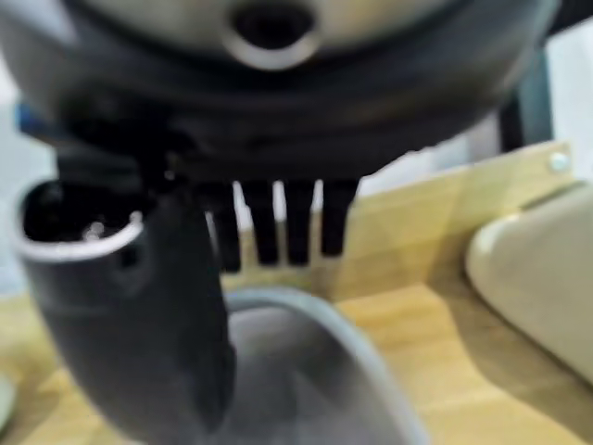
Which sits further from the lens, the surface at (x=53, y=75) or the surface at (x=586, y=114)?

The surface at (x=586, y=114).

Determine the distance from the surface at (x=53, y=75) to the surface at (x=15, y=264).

29.4 cm.

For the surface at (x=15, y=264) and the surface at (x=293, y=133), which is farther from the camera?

The surface at (x=15, y=264).

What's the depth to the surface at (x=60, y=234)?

6.1 cm.

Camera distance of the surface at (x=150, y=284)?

6.0 cm.

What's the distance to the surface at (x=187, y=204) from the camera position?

6.8 cm.

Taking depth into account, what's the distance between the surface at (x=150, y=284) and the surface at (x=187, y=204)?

2.0 cm.

